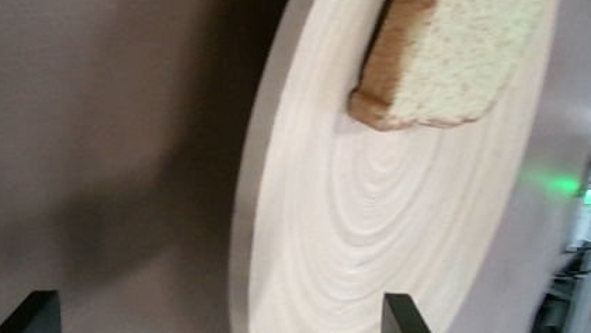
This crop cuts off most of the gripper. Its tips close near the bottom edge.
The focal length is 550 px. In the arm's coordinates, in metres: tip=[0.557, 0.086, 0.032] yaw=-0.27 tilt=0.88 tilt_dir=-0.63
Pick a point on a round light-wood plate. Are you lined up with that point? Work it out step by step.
Round light-wood plate: pixel (353, 212)
Spot straight below the gripper: (221, 325)
Error right in the image ≈ 0.115 m
Error up in the image ≈ -0.023 m (measured parallel to the ground, though from here the point appears above the landing spot)
Image right, in the arm's axes = (cos(yaw), sin(yaw)) = (cos(-0.27), sin(-0.27)) = (0.964, -0.267)
Image up, in the arm's axes = (-sin(yaw), cos(yaw)) = (0.267, 0.964)
Move = error right × image right + error up × image up = 0.115 × (0.964, -0.267) + (-0.023) × (0.267, 0.964) = (0.105, -0.053) m
New position = tip + move = (0.557, 0.086) + (0.105, -0.053) = (0.662, 0.033) m
Distance to move = √(0.105² + (-0.053)²) = 0.118 m
Lined up (within 0.02 m)? 0.118 ≥ 0.02, so no
